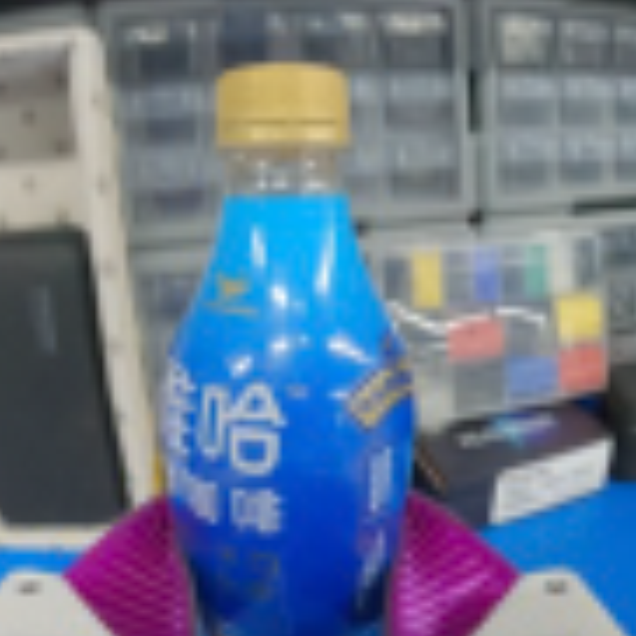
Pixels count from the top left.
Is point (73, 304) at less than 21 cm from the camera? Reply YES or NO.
NO
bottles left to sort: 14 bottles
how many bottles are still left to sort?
there are 14 bottles left to sort.
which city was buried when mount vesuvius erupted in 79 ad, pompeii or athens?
pompeii was buried by the eruption of mount vesuvius in 79 ad.
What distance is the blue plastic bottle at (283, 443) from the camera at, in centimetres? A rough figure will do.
10 cm
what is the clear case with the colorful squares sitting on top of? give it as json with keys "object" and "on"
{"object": "clear case with colorful squares", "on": "dark box with a white label"}
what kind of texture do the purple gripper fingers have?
ridged parallel lines
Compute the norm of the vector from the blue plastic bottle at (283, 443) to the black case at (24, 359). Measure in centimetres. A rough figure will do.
31 cm
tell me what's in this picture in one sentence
a blue drink bottle with a gold cap stands between purple ribbed gripper fingers, with grey storage drawers and some boxes behind it.
